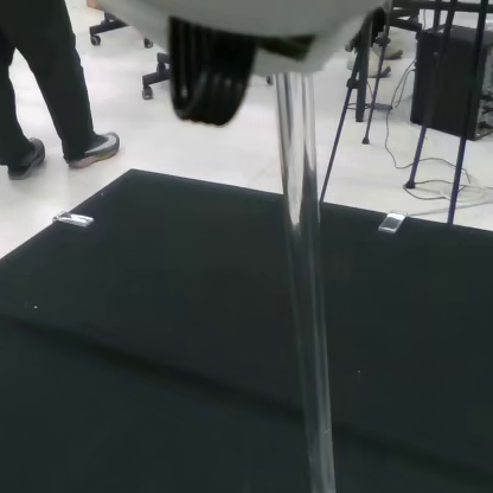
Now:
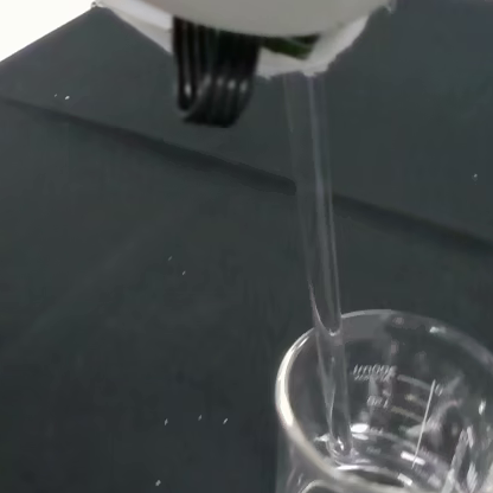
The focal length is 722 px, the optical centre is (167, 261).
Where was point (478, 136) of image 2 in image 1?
[363, 336]
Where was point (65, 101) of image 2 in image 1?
[35, 310]
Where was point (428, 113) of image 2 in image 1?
[325, 316]
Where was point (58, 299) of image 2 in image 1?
out of view
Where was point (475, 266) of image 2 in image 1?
[360, 450]
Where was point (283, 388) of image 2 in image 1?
out of view
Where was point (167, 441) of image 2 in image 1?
out of view
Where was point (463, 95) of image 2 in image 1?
[352, 299]
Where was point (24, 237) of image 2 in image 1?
[5, 439]
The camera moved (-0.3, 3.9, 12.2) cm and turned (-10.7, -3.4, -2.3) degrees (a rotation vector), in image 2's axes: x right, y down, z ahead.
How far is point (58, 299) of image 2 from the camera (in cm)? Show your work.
Match in image 1: out of view, so can't triangulate
Estimated depth ≈ 39.1 cm
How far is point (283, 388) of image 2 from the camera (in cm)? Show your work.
Match in image 1: out of view, so can't triangulate
Estimated depth ≈ 21.2 cm
